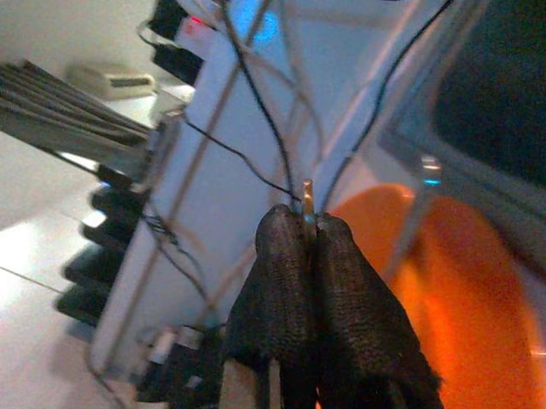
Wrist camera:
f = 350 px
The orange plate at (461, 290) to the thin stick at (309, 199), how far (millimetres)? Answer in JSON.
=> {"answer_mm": 123}
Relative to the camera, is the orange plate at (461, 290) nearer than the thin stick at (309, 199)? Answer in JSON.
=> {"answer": false}
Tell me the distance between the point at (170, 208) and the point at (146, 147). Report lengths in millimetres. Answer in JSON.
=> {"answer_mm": 107}
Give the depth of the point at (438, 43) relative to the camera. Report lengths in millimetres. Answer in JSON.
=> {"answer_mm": 376}
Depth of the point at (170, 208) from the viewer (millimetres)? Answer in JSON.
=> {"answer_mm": 516}
